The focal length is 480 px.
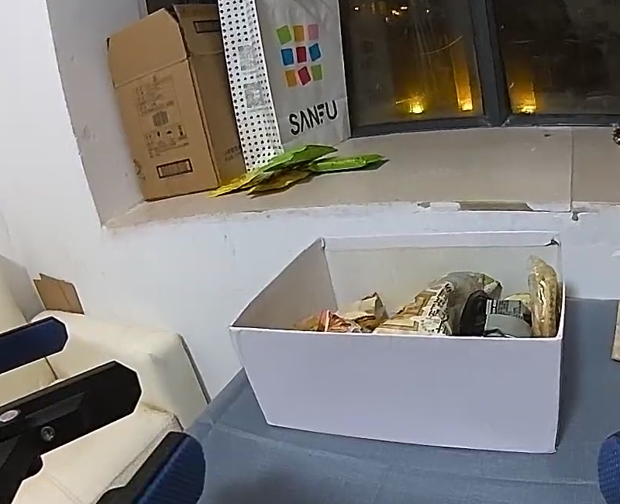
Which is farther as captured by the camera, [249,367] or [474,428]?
[249,367]

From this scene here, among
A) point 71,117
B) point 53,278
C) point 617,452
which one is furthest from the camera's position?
point 53,278

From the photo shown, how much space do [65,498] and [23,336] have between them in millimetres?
747

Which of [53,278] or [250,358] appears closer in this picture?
[250,358]

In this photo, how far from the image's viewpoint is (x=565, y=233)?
0.51m

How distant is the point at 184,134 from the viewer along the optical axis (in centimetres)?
92.7

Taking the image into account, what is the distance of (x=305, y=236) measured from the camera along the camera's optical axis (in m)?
0.70

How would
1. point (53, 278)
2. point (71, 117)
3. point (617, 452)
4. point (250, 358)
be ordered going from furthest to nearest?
point (53, 278)
point (71, 117)
point (250, 358)
point (617, 452)

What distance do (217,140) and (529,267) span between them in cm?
67.2

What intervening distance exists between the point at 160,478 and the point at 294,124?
3.133 ft

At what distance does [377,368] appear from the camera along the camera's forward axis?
36.1 centimetres

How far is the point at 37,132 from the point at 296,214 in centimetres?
72.1

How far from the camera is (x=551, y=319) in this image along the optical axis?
335 mm

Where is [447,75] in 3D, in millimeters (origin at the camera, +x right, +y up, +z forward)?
(304, 418, 1026)

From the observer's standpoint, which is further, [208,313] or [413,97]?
[413,97]

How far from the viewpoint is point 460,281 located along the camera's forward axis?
17.44 inches

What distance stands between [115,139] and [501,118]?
2.815 ft

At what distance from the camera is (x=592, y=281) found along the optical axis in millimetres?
507

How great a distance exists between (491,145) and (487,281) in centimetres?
44.2

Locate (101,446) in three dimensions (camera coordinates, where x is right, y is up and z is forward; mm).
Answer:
(-447, -381, 863)

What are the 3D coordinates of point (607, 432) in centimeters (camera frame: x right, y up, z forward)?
(24.8, -15.1, 32.3)

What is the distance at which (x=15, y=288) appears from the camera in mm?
1269

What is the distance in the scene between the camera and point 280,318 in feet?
1.62
